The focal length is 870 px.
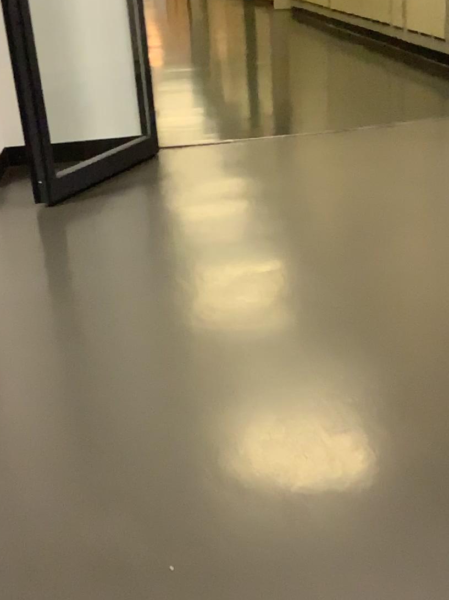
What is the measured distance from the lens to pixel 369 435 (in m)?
1.77

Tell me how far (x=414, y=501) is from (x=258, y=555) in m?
0.31

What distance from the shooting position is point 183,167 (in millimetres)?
4021

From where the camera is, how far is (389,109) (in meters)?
4.90

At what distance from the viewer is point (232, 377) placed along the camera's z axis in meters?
2.06

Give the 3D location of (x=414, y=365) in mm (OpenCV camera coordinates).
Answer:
(448, 155, 2054)

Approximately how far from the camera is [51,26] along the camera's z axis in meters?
4.13

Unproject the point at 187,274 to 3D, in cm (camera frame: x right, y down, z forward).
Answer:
(-12, -8, 273)

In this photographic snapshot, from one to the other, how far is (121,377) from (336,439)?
1.92 ft

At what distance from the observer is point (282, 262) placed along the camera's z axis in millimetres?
2785

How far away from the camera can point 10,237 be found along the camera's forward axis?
3227mm

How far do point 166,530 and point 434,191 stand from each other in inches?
88.6

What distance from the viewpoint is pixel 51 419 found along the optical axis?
1.92 m

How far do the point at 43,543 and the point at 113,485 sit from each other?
20 centimetres

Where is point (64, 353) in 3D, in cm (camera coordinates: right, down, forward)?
(-42, 14, 225)

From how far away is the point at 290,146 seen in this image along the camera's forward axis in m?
4.28
